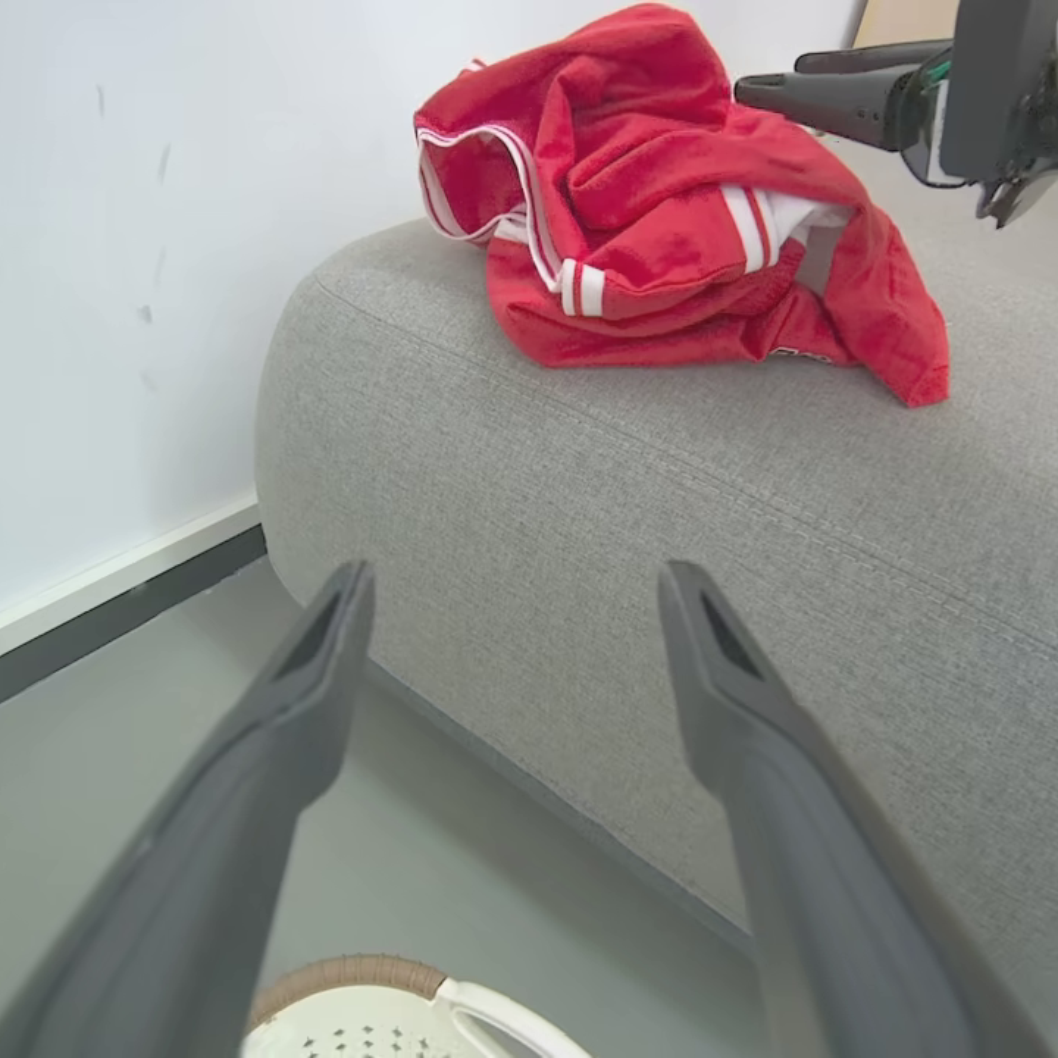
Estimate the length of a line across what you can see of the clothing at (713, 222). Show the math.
Actual span ≈ 13.8 cm
Endpoints: (569, 367), (805, 131)
Apparent span = √((805 − 569)² + (367 − 131)²) = 334 px
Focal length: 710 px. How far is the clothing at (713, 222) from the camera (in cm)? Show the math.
Depth = focal length × actual span ÷ apparent span = 710 × 13.8 ÷ 334 = 29.3 cm
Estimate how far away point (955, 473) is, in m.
0.29
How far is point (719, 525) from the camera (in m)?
0.30
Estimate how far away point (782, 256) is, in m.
0.30
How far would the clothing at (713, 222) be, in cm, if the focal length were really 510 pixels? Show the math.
Depth = focal length × actual span ÷ apparent span = 510 × 13.8 ÷ 334 = 21.1 cm
